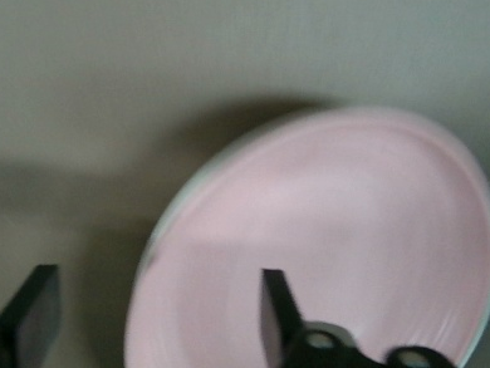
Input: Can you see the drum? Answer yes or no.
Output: no
Input: Should the TCP slide left or right to align with the pink plate seen at 349,241? Answer "unknown" if you can't see it.
Output: right
